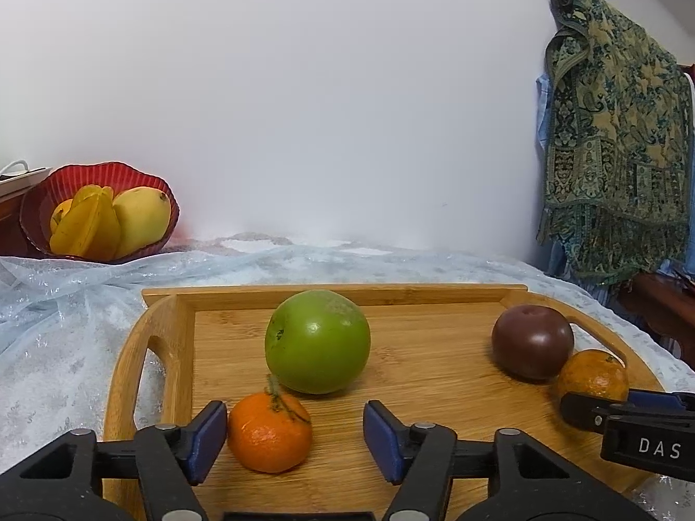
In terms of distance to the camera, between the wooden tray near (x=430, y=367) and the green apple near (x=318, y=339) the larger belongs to the wooden tray.
